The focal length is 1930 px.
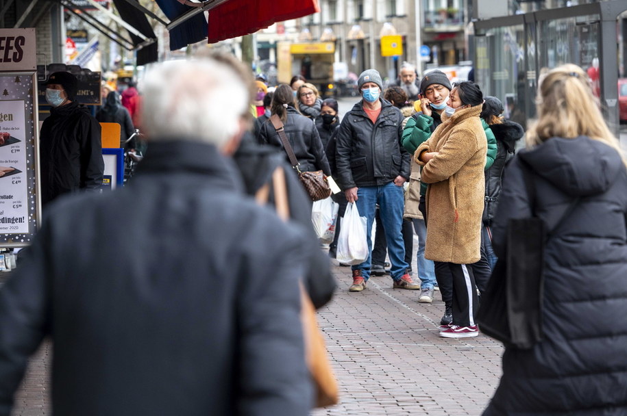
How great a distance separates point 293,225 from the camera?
4.58 m

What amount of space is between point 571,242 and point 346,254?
10243 mm

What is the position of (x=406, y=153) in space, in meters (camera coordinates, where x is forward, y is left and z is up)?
(17.79, -0.85, 0.50)

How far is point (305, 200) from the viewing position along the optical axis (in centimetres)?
548

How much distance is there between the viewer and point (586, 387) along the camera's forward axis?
6792 mm

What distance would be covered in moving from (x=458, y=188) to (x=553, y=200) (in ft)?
21.7

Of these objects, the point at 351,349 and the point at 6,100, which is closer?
the point at 351,349

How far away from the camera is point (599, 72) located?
22.8m

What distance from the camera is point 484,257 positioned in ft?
48.7

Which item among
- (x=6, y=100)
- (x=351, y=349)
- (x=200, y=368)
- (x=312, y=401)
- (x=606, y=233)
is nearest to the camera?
(x=200, y=368)

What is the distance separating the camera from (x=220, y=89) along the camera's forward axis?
4.35 meters

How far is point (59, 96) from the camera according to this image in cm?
1597

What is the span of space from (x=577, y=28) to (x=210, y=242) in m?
20.5

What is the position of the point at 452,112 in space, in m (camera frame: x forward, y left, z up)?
(14.15, -1.02, 0.70)

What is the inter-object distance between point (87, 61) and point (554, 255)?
1817 inches

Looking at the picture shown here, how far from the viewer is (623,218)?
280 inches

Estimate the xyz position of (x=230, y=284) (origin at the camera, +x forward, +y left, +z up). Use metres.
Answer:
(4.09, 0.18, -0.16)

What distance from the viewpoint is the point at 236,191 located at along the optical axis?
436 centimetres

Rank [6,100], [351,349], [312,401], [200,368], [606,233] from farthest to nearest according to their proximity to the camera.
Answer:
1. [6,100]
2. [351,349]
3. [606,233]
4. [312,401]
5. [200,368]

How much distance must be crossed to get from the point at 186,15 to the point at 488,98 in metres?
4.72

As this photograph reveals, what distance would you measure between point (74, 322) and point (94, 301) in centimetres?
8

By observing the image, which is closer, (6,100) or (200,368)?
(200,368)

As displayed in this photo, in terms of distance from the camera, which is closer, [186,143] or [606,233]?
[186,143]
